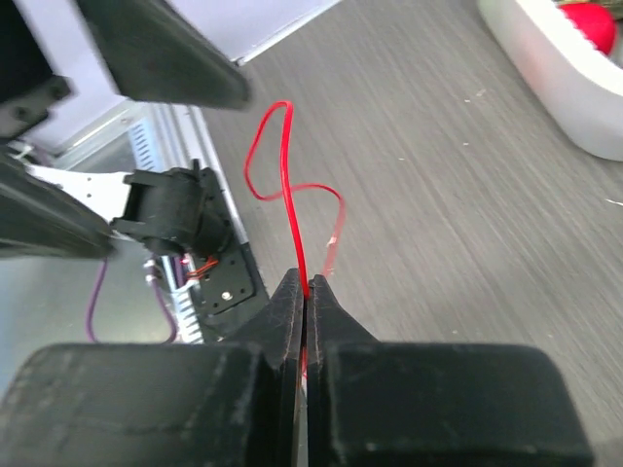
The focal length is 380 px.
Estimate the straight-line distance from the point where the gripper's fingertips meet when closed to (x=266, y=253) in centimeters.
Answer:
33.5

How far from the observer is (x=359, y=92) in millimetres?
494

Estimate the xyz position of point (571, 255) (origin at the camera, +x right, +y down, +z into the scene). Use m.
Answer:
(0.252, 0.022, 0.367)

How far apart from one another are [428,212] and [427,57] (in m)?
0.203

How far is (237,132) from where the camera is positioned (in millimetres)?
545

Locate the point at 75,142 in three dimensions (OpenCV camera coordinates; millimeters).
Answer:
(-413, -158, 657)

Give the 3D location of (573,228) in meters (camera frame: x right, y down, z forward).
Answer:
(0.257, -0.005, 0.372)

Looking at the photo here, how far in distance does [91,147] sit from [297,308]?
0.675m

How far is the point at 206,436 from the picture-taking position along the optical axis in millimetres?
30

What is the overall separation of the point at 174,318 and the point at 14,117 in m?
0.377

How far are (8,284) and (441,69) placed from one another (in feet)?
2.412

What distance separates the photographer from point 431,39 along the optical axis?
479mm

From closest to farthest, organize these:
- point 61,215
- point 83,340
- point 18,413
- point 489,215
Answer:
point 18,413 → point 61,215 → point 489,215 → point 83,340

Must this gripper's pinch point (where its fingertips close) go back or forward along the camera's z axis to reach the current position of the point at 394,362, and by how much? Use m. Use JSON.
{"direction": "back", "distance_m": 0.116}

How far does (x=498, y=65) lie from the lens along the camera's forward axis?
44.1 cm

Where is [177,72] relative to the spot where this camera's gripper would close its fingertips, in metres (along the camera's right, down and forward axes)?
(-0.057, -0.089, 0.018)

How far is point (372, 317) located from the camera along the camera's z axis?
0.416 meters

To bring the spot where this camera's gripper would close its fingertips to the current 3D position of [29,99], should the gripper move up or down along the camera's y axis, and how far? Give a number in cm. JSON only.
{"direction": "up", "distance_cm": 7.6}

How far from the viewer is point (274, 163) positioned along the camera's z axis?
0.509 metres

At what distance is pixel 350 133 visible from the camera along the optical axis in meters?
0.483

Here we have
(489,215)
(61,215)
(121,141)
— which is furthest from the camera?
(121,141)

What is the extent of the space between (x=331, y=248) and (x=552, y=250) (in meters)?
0.229

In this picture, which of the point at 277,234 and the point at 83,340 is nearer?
the point at 277,234

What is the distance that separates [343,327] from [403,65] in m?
0.472

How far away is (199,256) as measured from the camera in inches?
18.74

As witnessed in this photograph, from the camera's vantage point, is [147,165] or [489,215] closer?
[489,215]

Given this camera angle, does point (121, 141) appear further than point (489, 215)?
Yes
